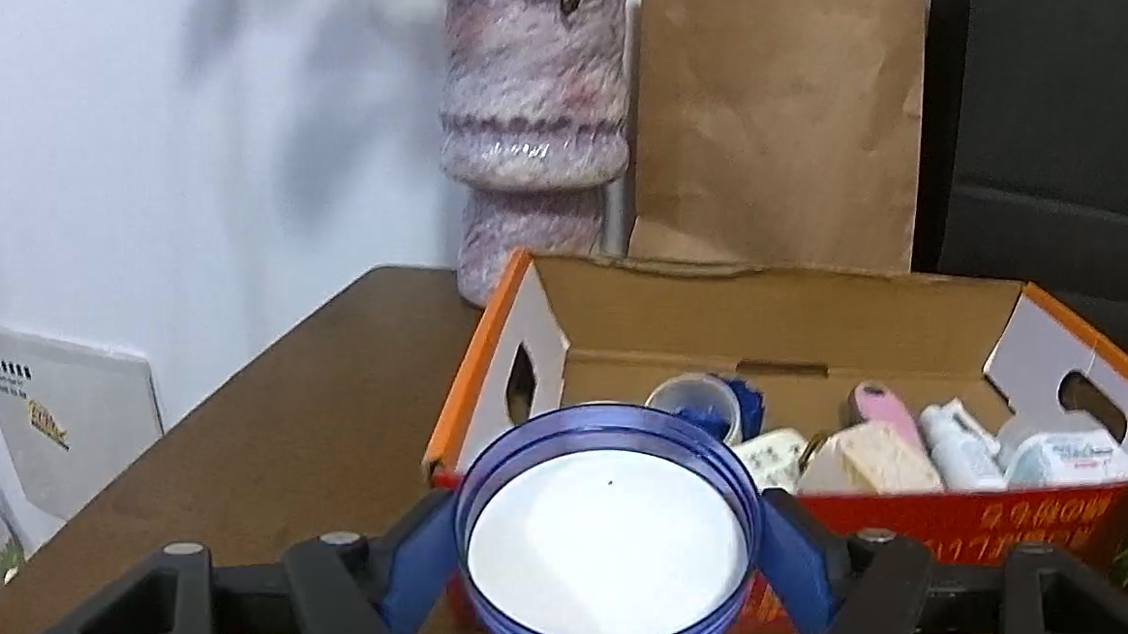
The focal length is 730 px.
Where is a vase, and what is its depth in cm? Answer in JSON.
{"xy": [536, 41], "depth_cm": 42.6}
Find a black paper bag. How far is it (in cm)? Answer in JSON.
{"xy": [1090, 62], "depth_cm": 38.7}
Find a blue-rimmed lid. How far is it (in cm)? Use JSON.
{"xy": [601, 425], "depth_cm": 15.6}
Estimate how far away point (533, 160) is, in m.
0.454
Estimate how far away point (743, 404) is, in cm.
36.2
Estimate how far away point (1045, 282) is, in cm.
44.0
